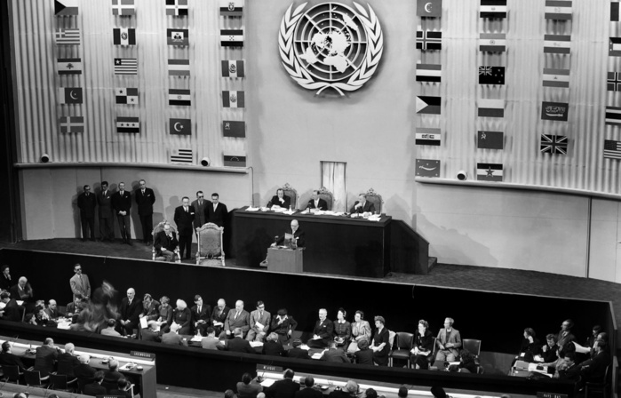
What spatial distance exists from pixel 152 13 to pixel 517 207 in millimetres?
9501

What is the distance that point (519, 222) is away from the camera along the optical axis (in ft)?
68.4

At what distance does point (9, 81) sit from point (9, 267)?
495cm

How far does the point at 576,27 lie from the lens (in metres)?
19.6

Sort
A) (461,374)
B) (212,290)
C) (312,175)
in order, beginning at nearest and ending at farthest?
(461,374)
(212,290)
(312,175)

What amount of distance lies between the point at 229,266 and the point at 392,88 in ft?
17.6

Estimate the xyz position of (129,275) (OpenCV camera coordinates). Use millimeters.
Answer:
(-3626, 1537, 19422)

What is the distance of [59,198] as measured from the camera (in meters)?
24.0

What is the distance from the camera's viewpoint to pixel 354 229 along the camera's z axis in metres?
20.2

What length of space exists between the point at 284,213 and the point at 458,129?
4.20 m

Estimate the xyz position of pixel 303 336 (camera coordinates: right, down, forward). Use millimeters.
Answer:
(-132, 2547, 18016)

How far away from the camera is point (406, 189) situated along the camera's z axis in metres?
21.7

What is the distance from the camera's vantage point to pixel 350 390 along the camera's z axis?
13930mm

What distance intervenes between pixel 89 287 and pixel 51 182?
489cm

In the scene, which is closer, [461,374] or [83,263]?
[461,374]

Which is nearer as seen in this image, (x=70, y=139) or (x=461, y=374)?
(x=461, y=374)

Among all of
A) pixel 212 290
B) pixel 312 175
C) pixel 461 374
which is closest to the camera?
pixel 461 374

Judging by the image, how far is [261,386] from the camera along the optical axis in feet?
46.3

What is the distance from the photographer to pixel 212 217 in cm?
2203

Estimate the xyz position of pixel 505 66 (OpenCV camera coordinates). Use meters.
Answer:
(4.12, -2.80, 20.45)

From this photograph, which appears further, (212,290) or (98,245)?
(98,245)

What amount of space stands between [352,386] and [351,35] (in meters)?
9.77

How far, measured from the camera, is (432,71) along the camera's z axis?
20984 millimetres
